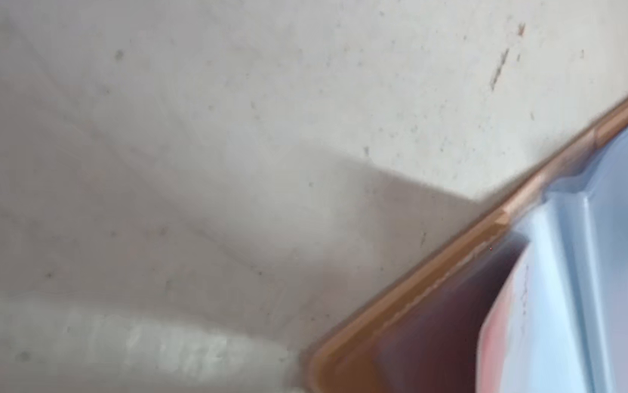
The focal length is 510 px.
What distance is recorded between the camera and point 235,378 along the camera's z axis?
102mm

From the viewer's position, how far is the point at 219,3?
3.51 inches

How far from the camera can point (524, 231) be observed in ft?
0.41

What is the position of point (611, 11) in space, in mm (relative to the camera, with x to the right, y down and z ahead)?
(83, -50, 128)

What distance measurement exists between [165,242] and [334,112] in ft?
0.12

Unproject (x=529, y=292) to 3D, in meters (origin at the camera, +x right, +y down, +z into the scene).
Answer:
(0.057, 0.024, 0.125)

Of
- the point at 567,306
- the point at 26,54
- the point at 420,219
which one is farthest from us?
the point at 567,306

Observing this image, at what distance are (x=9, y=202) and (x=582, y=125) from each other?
126 mm

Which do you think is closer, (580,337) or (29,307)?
(29,307)

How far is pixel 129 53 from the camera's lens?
0.09 metres

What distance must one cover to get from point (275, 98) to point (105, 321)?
0.139 feet

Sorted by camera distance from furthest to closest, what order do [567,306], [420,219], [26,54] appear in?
[567,306] > [420,219] > [26,54]

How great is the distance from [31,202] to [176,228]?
18 millimetres

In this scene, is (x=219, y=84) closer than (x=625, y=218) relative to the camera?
Yes

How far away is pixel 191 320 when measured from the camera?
0.317 feet

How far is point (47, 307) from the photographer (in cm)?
8.8

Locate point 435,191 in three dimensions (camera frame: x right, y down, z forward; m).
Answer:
(0.028, -0.001, 0.113)

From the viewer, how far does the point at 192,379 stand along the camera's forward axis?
99mm

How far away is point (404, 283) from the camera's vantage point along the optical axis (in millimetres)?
113

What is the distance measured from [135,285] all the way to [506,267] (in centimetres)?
8.1

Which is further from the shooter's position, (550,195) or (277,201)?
(550,195)

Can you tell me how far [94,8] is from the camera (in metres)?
0.08
